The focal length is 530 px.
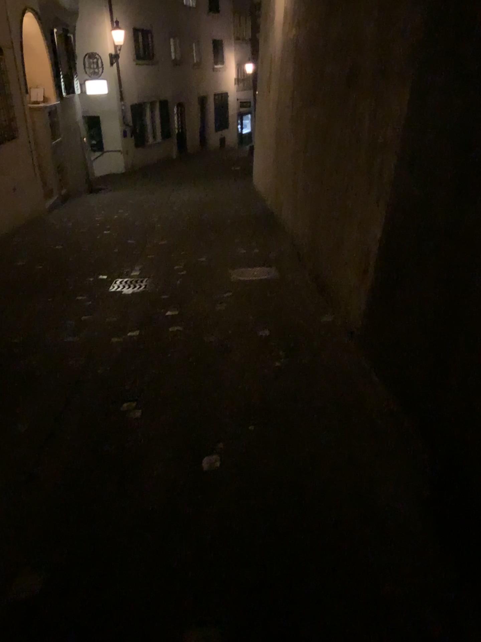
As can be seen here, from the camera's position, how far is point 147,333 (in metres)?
3.93

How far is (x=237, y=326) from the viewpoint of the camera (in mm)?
3977

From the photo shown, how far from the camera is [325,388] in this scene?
9.58 feet

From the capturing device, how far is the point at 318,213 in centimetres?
468

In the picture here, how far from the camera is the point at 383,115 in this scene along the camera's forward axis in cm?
279

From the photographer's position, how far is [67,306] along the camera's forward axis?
4602 millimetres

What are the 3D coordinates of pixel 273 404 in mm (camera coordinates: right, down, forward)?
(177, 473, 2799)

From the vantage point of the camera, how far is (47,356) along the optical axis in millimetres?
3586

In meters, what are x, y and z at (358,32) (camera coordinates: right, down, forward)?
(0.73, -1.74, 3.28)

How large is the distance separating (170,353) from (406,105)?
207 centimetres

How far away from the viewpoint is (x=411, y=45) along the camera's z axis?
7.63ft

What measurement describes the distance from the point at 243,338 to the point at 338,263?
0.92 meters

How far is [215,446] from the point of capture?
96.1 inches

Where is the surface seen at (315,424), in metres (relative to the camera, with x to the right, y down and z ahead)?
(0.37, 0.53, 2.58)
